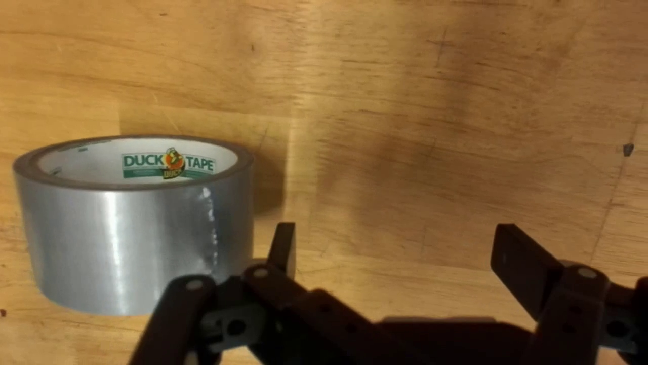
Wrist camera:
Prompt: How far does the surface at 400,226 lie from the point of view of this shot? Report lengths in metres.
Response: Somewhere near 0.208 metres.

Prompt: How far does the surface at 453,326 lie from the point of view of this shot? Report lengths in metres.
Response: Somewhere near 0.094 metres.

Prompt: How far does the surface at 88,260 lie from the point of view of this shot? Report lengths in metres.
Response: Somewhere near 0.132 metres.

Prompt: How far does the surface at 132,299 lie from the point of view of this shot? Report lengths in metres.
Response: Somewhere near 0.137 metres.

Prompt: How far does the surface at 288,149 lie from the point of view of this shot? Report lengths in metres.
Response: Somewhere near 0.201 metres.

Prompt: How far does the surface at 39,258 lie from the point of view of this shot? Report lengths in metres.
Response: Somewhere near 0.140 metres.

